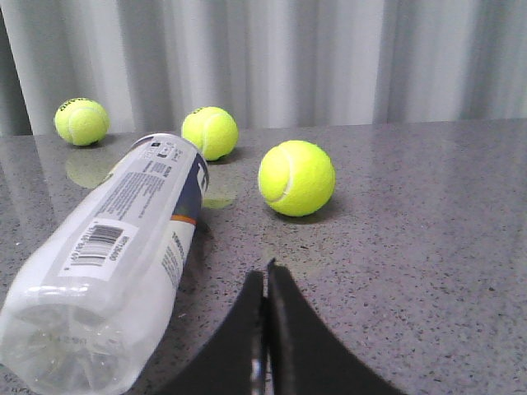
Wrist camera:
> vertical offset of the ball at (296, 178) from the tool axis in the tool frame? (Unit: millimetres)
The gripper should go 37 mm down.
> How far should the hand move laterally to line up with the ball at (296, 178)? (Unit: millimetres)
About 25 mm right, I think.
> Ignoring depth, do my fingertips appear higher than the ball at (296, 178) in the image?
No.
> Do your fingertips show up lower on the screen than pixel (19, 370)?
No.
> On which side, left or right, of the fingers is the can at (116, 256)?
The answer is left.
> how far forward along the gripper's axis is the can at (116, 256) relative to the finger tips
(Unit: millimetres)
Estimated 65 mm.
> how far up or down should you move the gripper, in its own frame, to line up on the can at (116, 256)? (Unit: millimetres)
It's 24 mm down in the gripper's frame.
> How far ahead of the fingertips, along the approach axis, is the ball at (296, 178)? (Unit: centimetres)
The ball at (296, 178) is 21.3 cm ahead.
